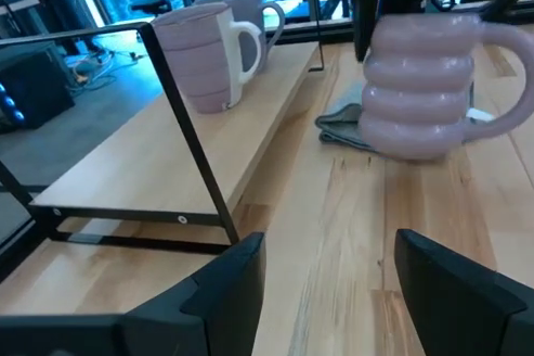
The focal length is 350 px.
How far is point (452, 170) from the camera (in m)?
0.329
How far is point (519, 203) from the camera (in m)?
0.283
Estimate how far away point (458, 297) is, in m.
0.071
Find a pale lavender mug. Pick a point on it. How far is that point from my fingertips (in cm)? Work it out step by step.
Where the fingertips would meet: at (328, 246), depth ≈ 11.0 cm
Pale lavender mug: at (416, 125), depth ≈ 26.6 cm
Forward = object depth - fingertip depth = 26.6 - 11.0 = 15.6 cm
Right of the fingertips ≈ 8.1 cm
Down from the fingertips ≈ -6.4 cm
Distance = √(forward² + right² + down²) = √(15.6² + 8.1² + (-6.4)²) = 18.7 cm
